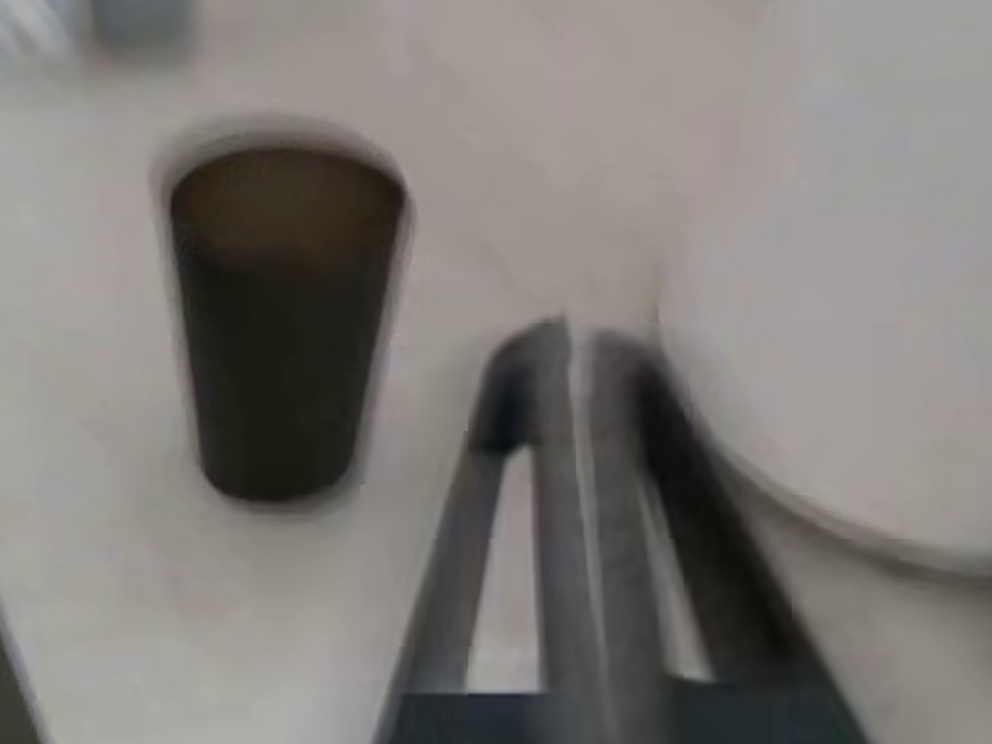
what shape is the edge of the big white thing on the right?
its edge is a smooth curve, like part of a circle.

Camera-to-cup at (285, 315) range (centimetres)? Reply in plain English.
33.2 cm, roughly.

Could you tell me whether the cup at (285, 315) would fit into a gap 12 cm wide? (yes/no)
Yes

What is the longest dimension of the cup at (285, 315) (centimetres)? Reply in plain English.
It comes to about 12.7 cm.

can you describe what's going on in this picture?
a blurry view looks down at a pale surface with a dark, tapered cup on the left and a large white rounded object on the right. dark gripper fingers reach in from the bottom, and there's a blurry greyish-blue object in the top left corner.

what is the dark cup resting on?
a pale, light-coloured surface

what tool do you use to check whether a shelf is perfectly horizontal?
a spirit level

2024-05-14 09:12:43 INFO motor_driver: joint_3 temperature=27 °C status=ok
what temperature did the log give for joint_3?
the log gave joint_3 a temperature of 27 °C.

